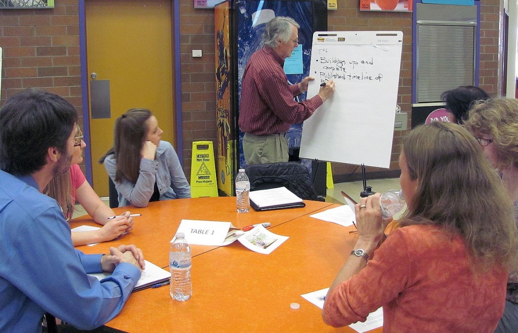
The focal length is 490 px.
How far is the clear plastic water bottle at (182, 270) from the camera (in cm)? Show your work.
Edges: (179, 232), (181, 301)
True size parallel to the image plane ≈ 21.7 cm
Apparent size = √((181 − 179)² + (301 − 232)²) = 69 px
Depth = focal length × true size ÷ apparent size = 490 × 21.7 ÷ 69 = 154.1 cm
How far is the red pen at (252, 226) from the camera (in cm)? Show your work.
Edges: (241, 229), (270, 224)
True size parallel to the image plane ≈ 13.1 cm
Apparent size = √((270 − 241)² + (229 − 224)²) = 29 px
Depth = focal length × true size ÷ apparent size = 490 × 13.1 ÷ 29 = 221.3 cm
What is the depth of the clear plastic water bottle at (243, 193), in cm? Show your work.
Edges: (242, 168), (242, 213)
True size parallel to the image plane ≈ 22.7 cm
Apparent size = 213 − 168 = 45 px
Depth = focal length × true size ÷ apparent size = 490 × 22.7 ÷ 45 = 247.2 cm
